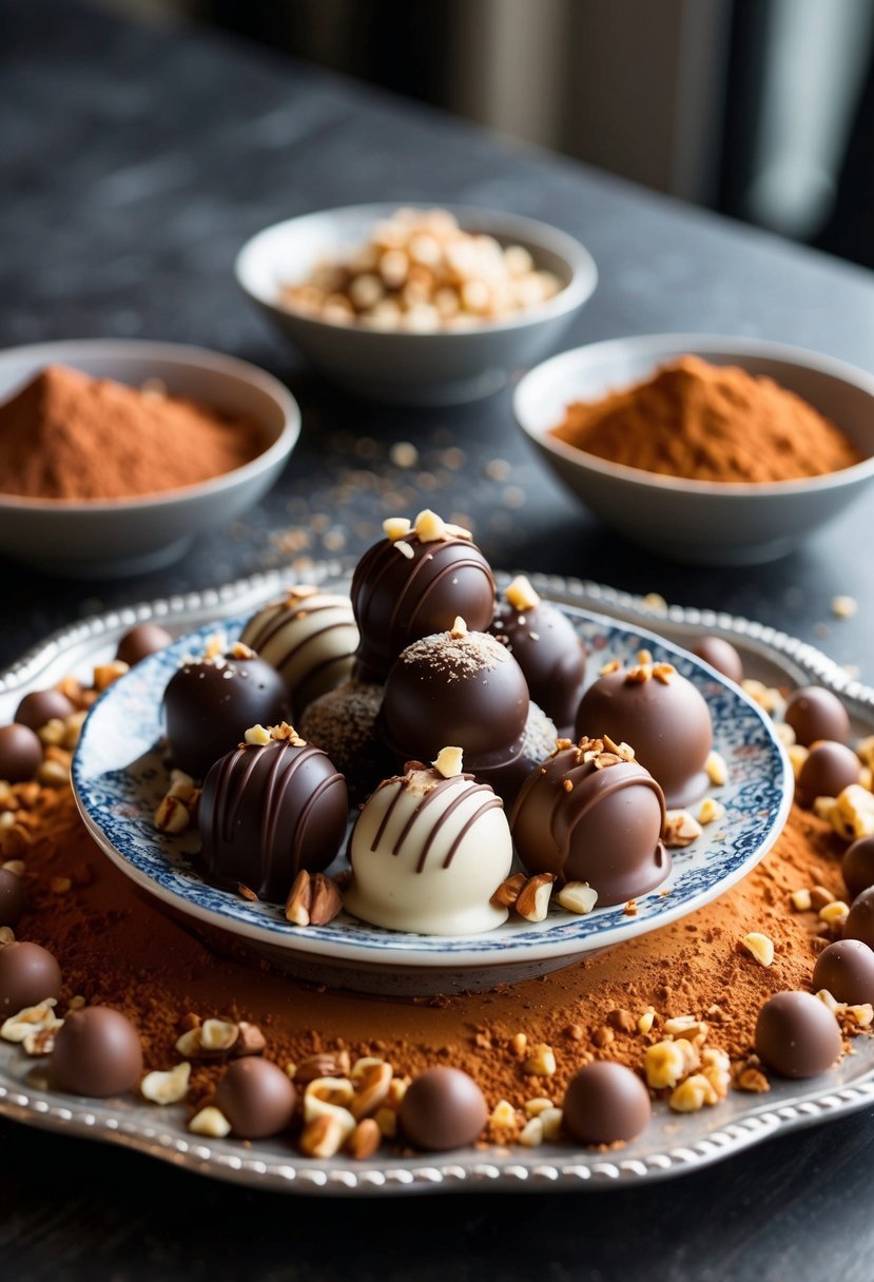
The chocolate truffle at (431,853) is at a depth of 46 cm.
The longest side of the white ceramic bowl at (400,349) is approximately 10 cm.
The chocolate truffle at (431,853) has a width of 3 cm.
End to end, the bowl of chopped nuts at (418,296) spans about 11 cm.
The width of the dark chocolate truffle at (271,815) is 3 cm.
